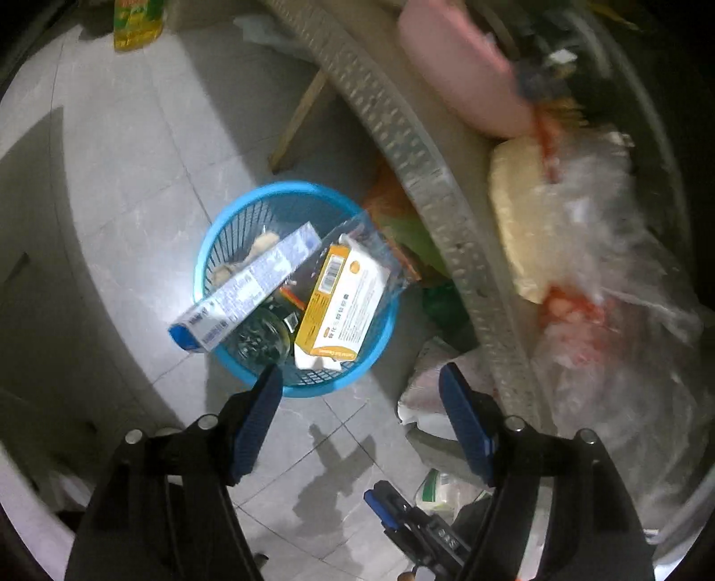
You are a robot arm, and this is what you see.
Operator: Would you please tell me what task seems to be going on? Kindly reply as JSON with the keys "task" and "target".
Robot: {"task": "apparently reaching toward a container to pick up or place an item", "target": "blue basket holding boxes"}
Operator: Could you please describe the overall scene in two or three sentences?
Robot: A wide-angle view looks down past two dark gripper fingers at a blue plastic basket on a grey tiled floor, with boxes and other items inside it. To the right is a metal-edged shelf or table holding a pink container and clear plastic bags. A bottle of yellow liquid stands near the top left, and shadows fall across the floor.
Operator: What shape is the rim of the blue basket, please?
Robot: Round.
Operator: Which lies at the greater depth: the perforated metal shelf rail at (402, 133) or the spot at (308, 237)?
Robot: spot at (308, 237)
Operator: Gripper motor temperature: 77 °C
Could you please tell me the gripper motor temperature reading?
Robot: 77 °C
